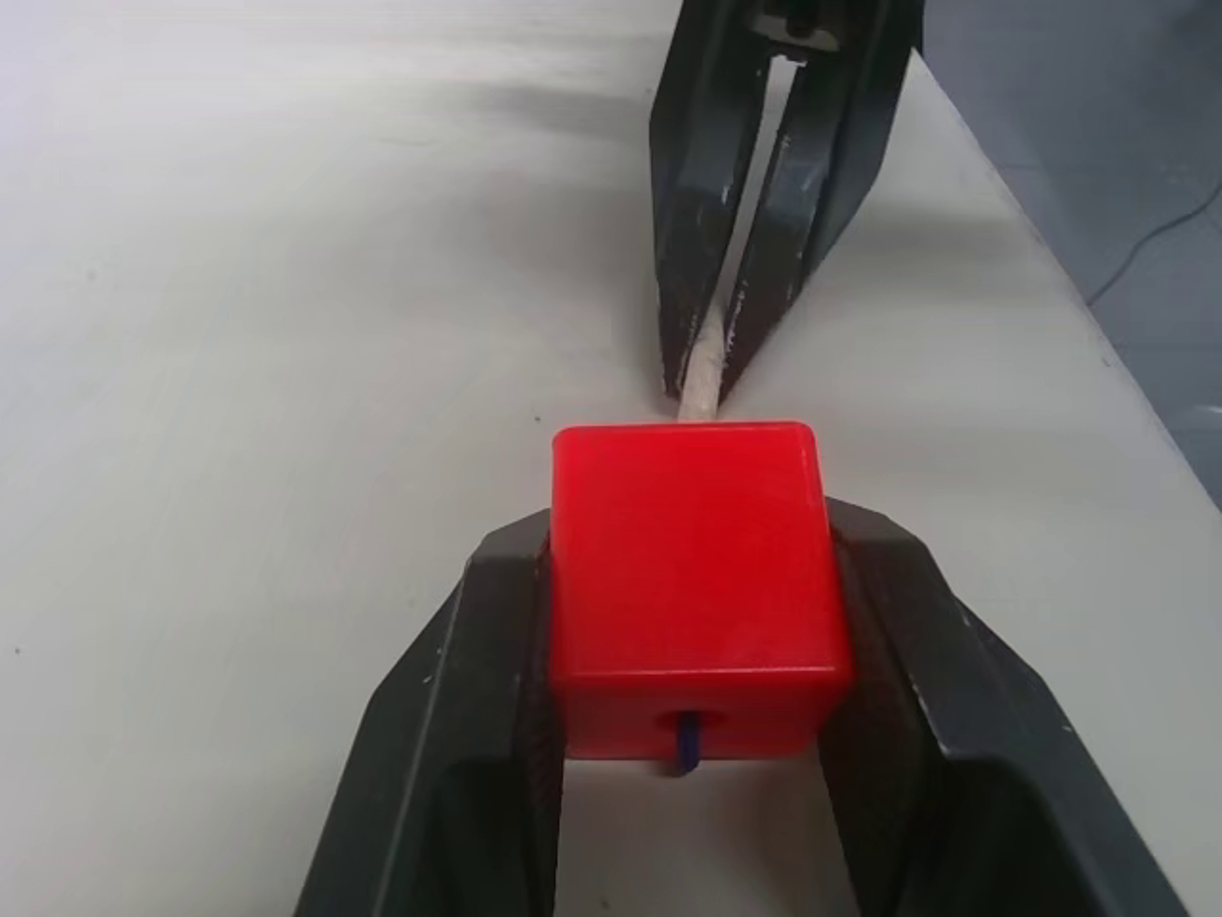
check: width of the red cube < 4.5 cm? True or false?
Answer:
True
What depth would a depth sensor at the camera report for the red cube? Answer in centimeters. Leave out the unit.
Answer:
7.4
